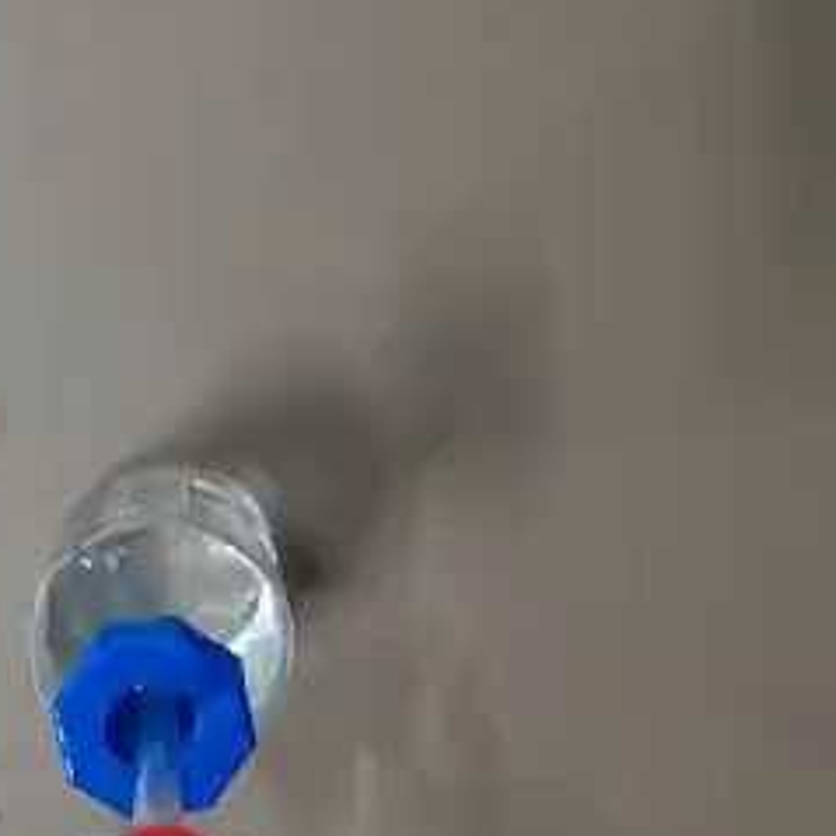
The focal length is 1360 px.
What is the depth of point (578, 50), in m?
0.321
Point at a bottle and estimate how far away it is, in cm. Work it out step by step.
Pixel: (166, 610)
Edge pixels: (33, 640), (292, 640)
Size in the image = 292 - 33 = 259 px
Actual size ≈ 5.4 cm
Depth = focal length · actual size / size in the image = 1360 · 5.4 / 259 = 28.4 cm
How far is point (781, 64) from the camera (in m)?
0.324
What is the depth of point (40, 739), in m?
0.348
